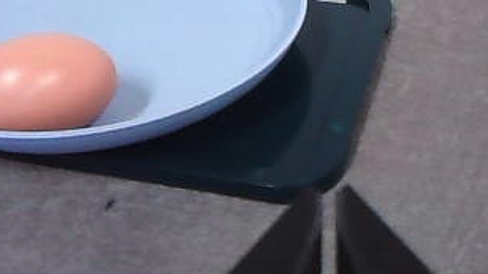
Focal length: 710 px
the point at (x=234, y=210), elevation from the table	0.000 metres.
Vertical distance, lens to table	0.210 metres.
